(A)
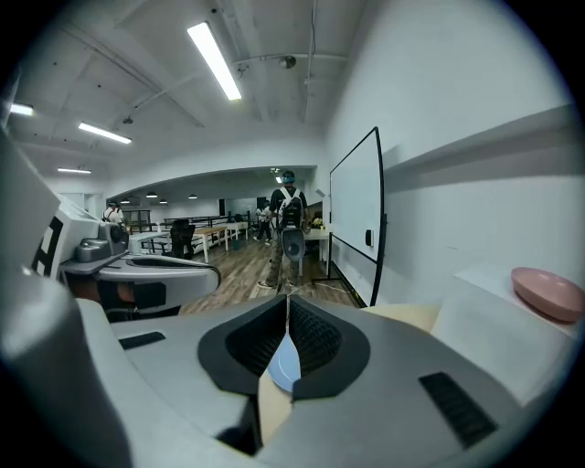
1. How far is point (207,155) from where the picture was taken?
Depth: 2.58 m.
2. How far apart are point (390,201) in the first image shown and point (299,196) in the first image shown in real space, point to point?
About 1.12 m.
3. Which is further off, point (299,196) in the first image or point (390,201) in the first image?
Point (299,196) in the first image is further away.
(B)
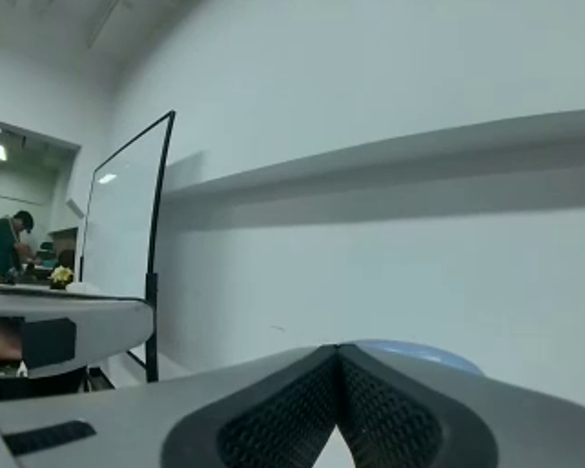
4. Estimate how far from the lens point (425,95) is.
It's 0.49 m away.
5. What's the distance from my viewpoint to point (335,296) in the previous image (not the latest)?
Roughly 1.68 m from the viewpoint.
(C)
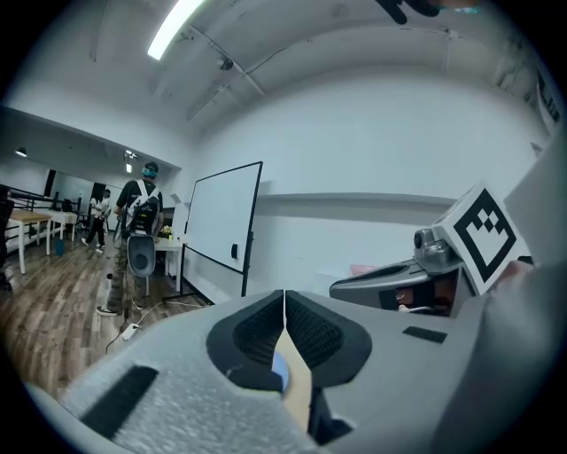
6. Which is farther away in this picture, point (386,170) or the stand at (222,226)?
The stand at (222,226) is the more distant one.
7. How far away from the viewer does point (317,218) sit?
Close to 1.04 m.
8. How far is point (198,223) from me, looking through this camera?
Its depth is about 1.39 m.
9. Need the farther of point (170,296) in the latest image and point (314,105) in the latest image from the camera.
That's point (170,296) in the latest image.
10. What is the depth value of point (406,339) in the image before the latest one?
Point (406,339) in the image before the latest one sits about 0.62 m away.
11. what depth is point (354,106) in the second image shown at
Around 0.61 m.
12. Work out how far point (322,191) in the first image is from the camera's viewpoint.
Looks like 2.80 m.
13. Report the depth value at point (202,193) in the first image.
I'd estimate 4.47 m.
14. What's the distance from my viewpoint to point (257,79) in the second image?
I'd estimate 0.88 m.
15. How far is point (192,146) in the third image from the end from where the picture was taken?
Looks like 2.52 m.
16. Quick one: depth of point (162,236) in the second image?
Roughly 1.52 m from the viewpoint.
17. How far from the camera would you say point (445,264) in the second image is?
Somewhere near 0.58 m.
